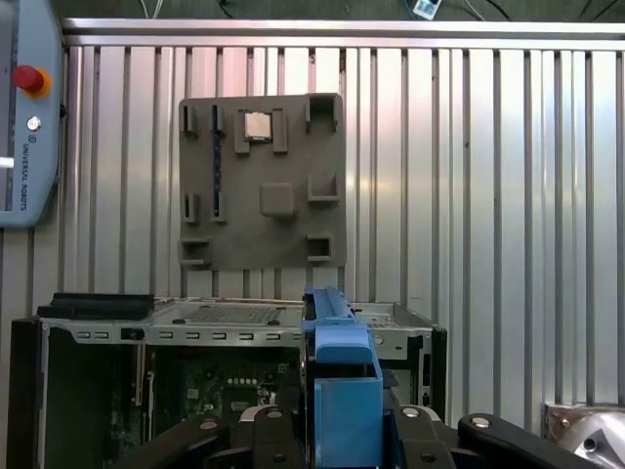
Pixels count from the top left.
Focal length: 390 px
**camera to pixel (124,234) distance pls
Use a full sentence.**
The scene depth at pixel (124,234) is 49.6 cm.

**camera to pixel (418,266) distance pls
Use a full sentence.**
The scene depth at pixel (418,266) is 49.4 cm.

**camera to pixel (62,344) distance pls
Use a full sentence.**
The scene depth at pixel (62,344) is 34.0 cm.

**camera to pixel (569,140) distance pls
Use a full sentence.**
The scene depth at pixel (569,140) is 49.9 cm.

